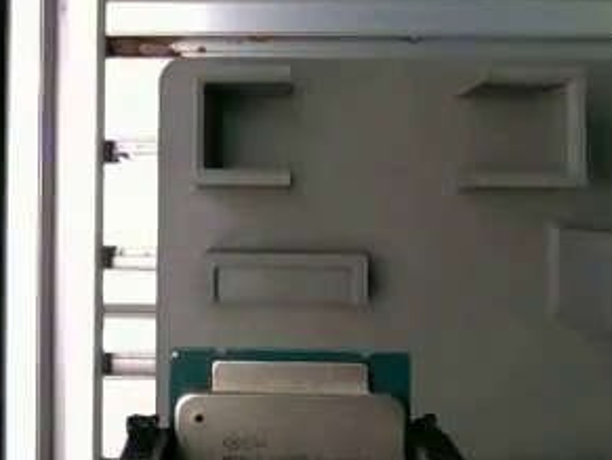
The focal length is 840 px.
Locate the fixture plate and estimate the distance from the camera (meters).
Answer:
[451, 246], 0.308 meters

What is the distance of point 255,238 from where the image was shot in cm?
30.5

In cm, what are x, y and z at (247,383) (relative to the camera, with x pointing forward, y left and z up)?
(15.6, 1.1, -2.8)

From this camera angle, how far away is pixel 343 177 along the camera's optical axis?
30.5 centimetres

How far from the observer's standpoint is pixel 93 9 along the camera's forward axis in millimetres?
305

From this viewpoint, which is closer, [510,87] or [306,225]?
[510,87]

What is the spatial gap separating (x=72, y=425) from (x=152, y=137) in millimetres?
113

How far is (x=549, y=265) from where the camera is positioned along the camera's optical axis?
30.9 centimetres

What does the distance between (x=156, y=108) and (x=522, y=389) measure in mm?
169

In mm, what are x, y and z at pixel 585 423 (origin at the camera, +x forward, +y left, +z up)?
(314, -100, -69)

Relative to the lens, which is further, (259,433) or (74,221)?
(74,221)

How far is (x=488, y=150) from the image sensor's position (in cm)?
30.7

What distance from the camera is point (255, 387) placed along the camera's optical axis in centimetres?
15.6

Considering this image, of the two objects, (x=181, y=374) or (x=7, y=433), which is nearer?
(x=181, y=374)

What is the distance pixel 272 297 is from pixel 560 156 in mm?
107

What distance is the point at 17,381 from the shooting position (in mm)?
309

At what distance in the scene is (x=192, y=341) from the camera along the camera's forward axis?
12.01 inches
